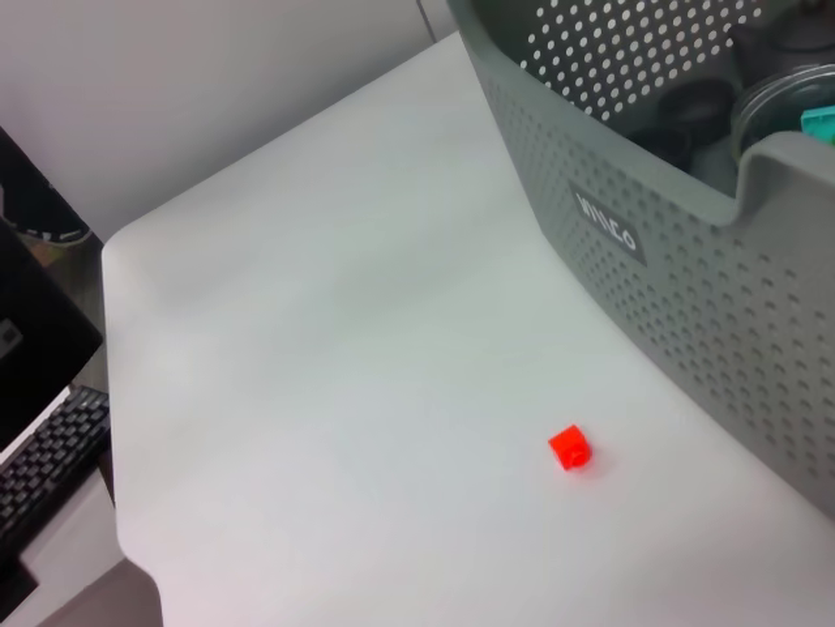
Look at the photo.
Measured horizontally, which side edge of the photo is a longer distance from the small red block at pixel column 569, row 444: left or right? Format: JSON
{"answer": "left"}
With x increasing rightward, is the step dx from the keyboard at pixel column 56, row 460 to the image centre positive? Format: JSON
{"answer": "yes"}
